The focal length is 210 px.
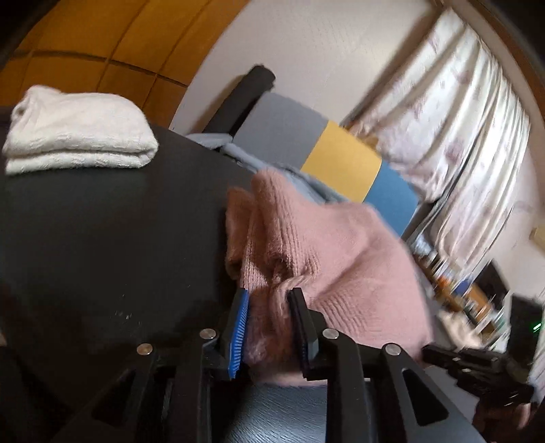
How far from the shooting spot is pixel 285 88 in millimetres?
1058

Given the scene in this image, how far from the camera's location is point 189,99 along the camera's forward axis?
110.8cm

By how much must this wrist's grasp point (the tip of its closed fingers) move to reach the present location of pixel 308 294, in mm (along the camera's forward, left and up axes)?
(13, -29, -6)

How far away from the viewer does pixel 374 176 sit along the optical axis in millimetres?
1021

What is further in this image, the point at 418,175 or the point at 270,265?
the point at 418,175

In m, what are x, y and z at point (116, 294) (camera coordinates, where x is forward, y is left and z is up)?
(0.106, 0.099, -0.037)

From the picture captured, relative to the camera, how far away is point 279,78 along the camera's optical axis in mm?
1031

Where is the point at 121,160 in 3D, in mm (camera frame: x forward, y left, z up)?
(209, 191, 99)

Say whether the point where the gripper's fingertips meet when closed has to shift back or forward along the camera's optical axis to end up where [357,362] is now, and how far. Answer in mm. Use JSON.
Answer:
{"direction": "back", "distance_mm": 72}

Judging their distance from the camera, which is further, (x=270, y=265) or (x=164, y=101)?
(x=164, y=101)

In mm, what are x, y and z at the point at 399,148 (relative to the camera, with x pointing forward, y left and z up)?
(1037, -821, 553)

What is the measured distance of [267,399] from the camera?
10.4cm

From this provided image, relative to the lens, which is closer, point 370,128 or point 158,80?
point 158,80

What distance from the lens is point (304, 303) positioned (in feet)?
0.337

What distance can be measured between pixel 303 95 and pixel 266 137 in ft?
1.475

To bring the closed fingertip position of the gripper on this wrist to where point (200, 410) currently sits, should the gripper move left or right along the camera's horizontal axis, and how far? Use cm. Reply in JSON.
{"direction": "left", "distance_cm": 1.8}

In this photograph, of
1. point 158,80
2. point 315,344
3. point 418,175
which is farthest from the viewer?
point 418,175

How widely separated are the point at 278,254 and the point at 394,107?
139.1cm

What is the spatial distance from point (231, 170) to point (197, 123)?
3.357 ft

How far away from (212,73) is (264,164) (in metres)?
0.845

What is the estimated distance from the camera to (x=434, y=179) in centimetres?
105.0

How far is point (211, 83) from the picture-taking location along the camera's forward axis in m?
1.056

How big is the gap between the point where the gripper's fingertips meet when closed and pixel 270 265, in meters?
0.027

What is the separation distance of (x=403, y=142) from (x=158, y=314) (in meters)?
1.431

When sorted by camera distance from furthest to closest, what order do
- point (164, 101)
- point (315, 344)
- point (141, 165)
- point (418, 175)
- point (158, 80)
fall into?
point (418, 175), point (164, 101), point (158, 80), point (141, 165), point (315, 344)

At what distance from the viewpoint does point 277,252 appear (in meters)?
0.149

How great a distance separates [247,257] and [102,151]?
8.84 inches
